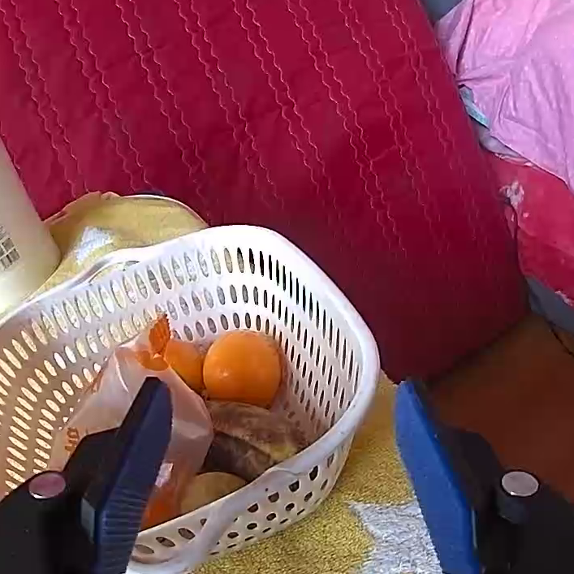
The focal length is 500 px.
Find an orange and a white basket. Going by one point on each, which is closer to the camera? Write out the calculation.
Orange: at (241, 363), depth ≈ 22.7 cm
White basket: at (218, 278), depth ≈ 26.0 cm
Comparison: 22.7 < 26.0
Closer: orange
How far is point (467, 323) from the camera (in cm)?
108.8
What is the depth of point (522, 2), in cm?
100.7
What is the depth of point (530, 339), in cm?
108.3
